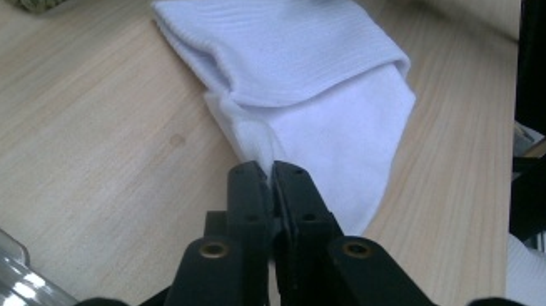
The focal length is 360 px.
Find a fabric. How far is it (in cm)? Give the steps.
Location: (293, 57)
Endpoints: (185, 0), (395, 149)
Span in the image = sqrt((395 - 185)^2 + (149 - 0)^2) = 257 px
Actual span ≈ 12.1 cm
Distance = focal length * actual span / span in the image = 360 * 12.1 / 257 = 16.9 cm
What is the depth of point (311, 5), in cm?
20.3
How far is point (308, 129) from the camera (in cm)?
15.8
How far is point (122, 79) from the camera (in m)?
0.145
